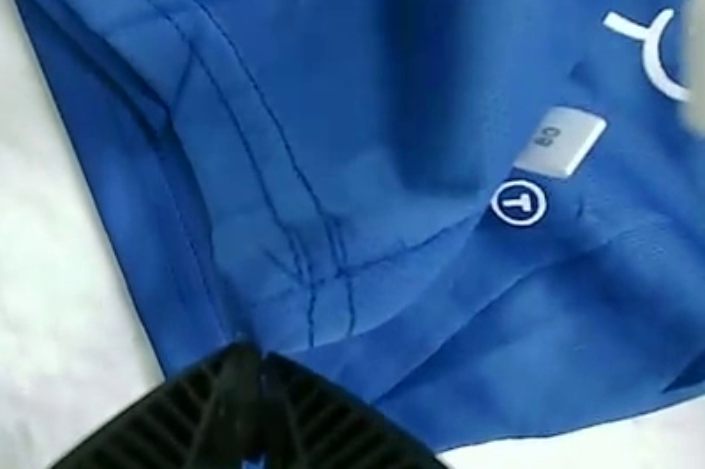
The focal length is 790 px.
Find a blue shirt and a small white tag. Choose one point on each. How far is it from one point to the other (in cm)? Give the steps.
Blue shirt: at (305, 43), depth ≈ 18.4 cm
Small white tag: at (568, 134), depth ≈ 19.0 cm
Gap across the image ≈ 6.6 cm
Depth gap = 19.0 − 18.4 = 0.6 cm
Total distance = √(gap across the image² + depth gap²) = √(6.6² + 0.6²) = 6.6 cm
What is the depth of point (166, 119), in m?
0.189
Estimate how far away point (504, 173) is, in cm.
18.4
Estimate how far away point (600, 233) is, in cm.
19.4
